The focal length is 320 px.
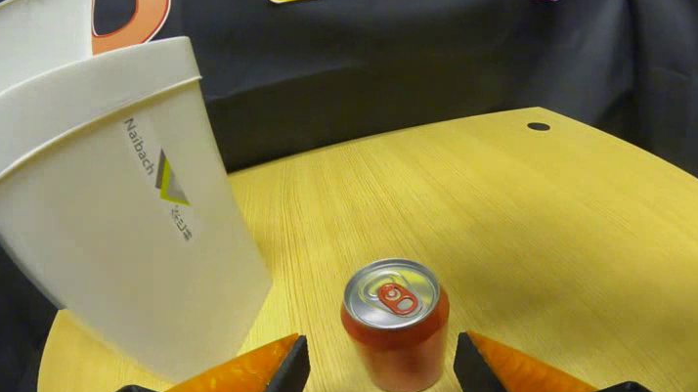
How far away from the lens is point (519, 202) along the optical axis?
1.167 feet

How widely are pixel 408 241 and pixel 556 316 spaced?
0.18m

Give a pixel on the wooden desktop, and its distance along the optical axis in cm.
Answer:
(593, 247), 26.4 cm

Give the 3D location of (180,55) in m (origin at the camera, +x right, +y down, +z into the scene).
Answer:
(-0.122, -0.113, 0.177)

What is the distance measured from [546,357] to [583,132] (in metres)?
0.58

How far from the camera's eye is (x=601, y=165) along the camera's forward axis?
39.7 cm

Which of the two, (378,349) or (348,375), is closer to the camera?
(378,349)

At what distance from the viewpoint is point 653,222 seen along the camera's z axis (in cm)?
26.5

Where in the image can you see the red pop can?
(396, 326)

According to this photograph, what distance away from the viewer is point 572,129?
1.772ft

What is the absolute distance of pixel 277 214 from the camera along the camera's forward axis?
43.7cm

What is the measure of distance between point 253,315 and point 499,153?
458mm

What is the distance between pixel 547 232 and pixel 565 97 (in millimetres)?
572

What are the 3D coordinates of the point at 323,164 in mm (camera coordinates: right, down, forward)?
(-47, -64, 562)

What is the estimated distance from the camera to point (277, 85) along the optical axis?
1.654 feet

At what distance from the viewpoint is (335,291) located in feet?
0.94

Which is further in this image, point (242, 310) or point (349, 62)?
point (349, 62)

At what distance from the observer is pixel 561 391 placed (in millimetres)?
68

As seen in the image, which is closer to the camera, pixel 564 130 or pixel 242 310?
pixel 242 310
